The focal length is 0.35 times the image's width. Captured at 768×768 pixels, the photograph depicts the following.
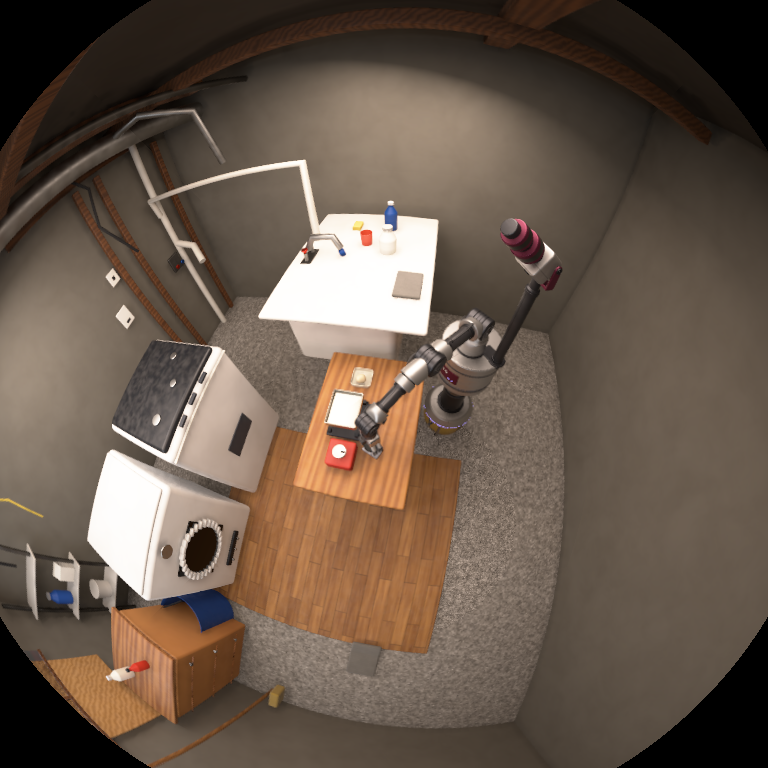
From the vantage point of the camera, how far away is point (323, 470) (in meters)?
1.239

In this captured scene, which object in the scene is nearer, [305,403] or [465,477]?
[465,477]

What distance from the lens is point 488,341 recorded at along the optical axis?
131.0cm

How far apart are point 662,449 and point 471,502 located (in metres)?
1.438

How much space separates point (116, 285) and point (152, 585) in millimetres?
2227

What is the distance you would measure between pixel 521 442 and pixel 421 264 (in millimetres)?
1684

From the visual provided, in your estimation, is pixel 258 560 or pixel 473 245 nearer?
pixel 258 560

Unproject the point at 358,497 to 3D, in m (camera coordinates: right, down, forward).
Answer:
(-0.118, 0.525, 1.174)

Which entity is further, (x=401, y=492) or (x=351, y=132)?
(x=351, y=132)

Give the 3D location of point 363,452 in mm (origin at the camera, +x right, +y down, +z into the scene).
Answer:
(-99, 332, 1281)

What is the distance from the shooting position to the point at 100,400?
1.375 metres

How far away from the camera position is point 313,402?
2362mm

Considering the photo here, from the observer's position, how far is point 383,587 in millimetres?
1585

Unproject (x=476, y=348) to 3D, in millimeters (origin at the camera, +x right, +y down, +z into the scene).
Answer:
(430, -165, 1202)

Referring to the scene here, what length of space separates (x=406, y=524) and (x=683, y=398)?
199.9 cm

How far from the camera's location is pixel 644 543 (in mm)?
810

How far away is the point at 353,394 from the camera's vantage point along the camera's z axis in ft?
4.283

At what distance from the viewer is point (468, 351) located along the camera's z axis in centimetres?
123.7

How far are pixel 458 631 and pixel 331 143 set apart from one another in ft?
12.363

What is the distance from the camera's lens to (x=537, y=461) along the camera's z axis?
2022 millimetres

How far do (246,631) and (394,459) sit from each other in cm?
204.0
